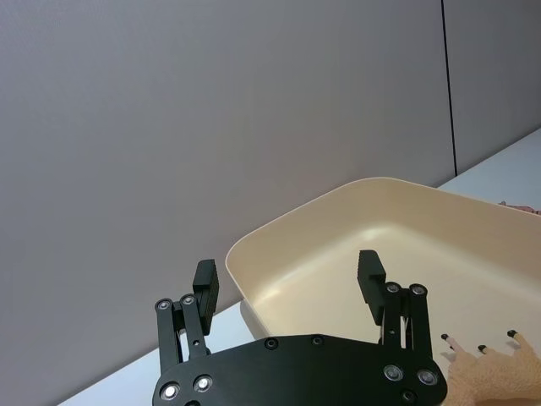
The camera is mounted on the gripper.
Who's closer to the camera, the point at 75,86 or the point at 132,322? The point at 75,86.
Length of the straight line joining the point at 487,128 and the point at 132,322? Roughly 24.8 inches.
How far back from the lens is the point at 478,343? Roughly 11.1 inches.
Check the photo: how much farther is the point at 487,128 than the point at 241,75? Roughly 9.3 inches.
